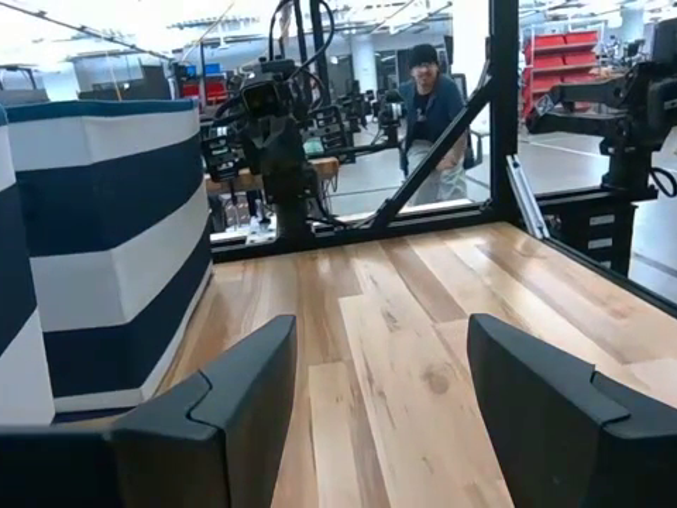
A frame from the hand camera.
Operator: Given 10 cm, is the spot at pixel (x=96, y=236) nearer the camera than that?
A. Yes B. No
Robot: B. No
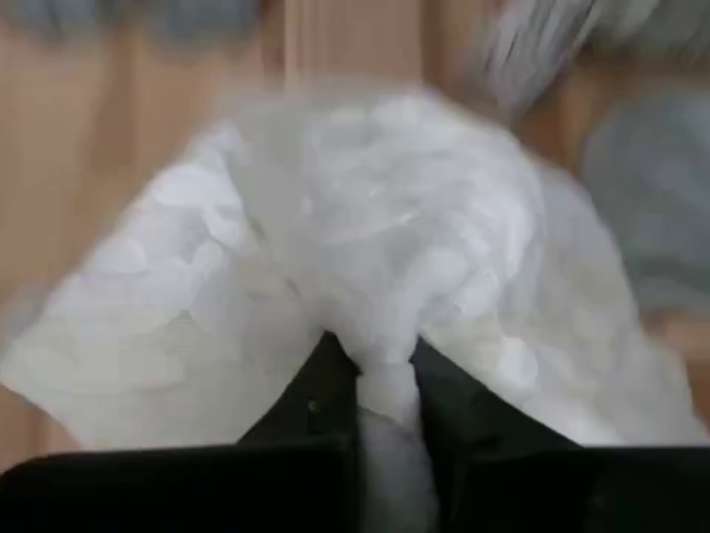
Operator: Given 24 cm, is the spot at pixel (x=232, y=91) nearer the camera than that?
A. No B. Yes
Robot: A. No
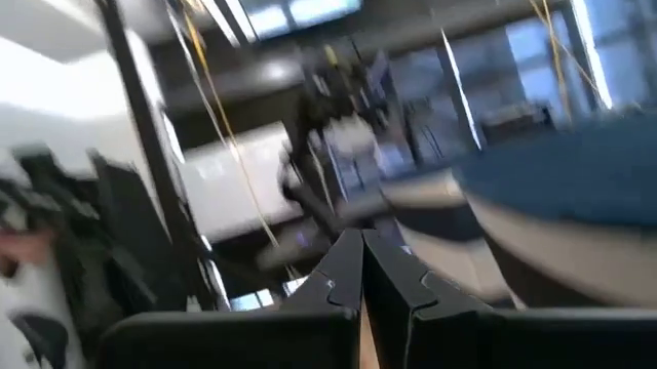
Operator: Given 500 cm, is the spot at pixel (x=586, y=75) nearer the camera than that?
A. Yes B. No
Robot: A. Yes
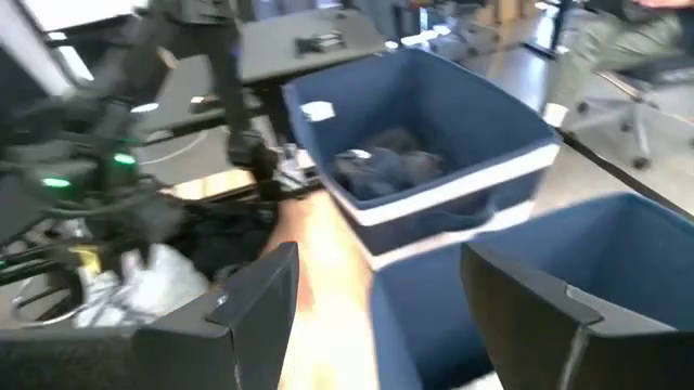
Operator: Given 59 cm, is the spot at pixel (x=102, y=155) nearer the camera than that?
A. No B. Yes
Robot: B. Yes
